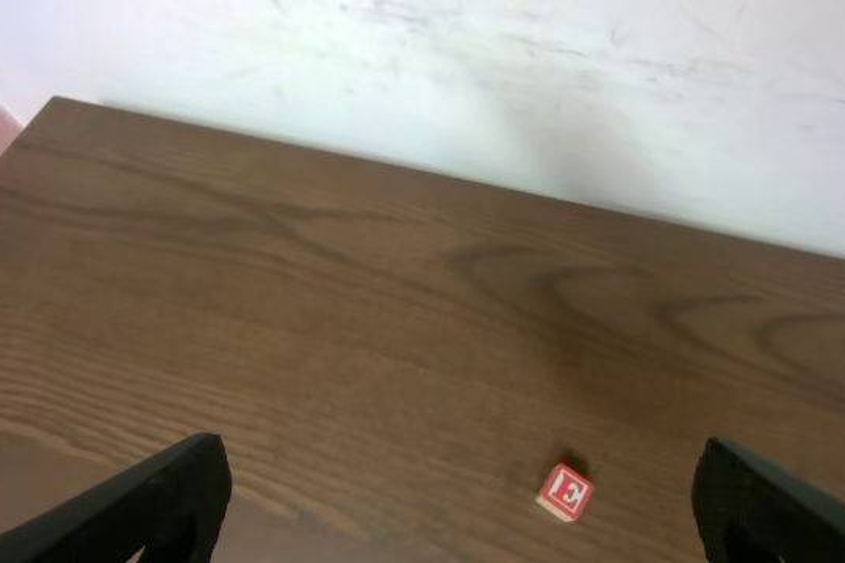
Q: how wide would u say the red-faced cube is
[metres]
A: 0.032
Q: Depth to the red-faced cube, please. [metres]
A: 0.376
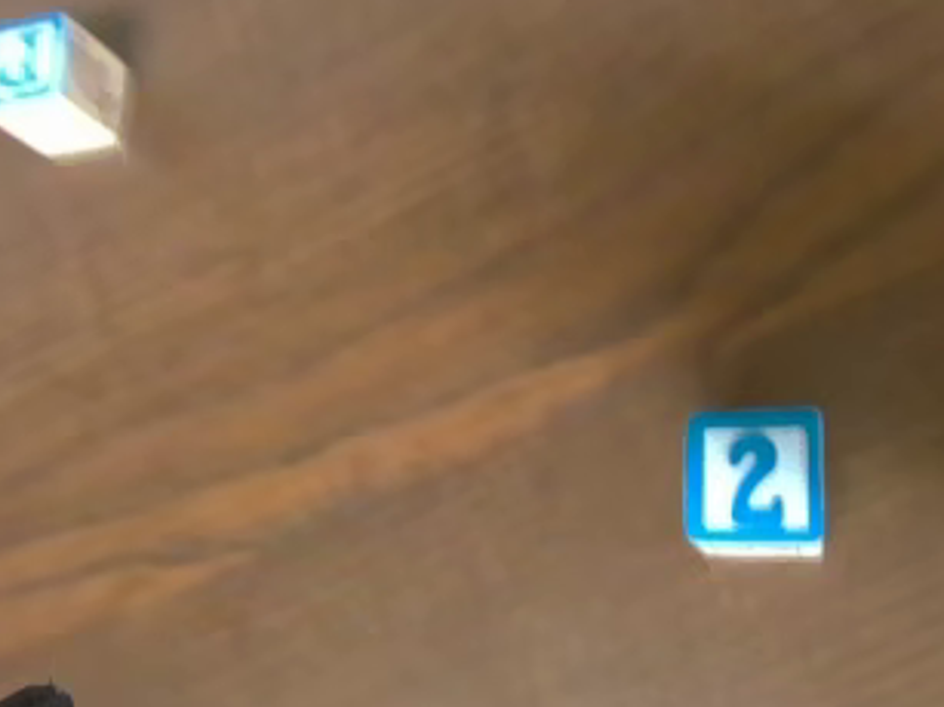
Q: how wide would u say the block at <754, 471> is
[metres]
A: 0.029
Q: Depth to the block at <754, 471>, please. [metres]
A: 0.216
